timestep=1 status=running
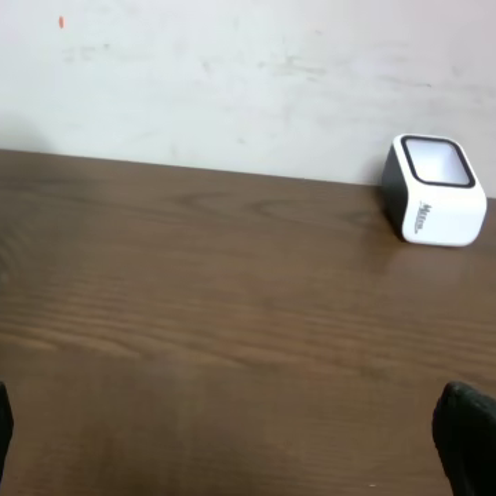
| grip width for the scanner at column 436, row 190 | 4.6 inches |
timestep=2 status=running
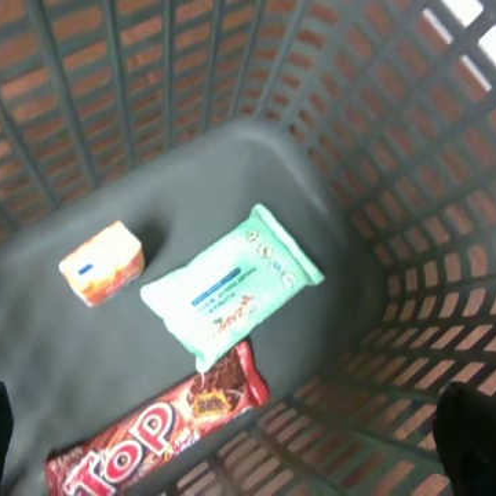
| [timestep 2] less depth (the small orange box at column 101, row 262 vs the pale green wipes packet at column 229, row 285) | the small orange box |
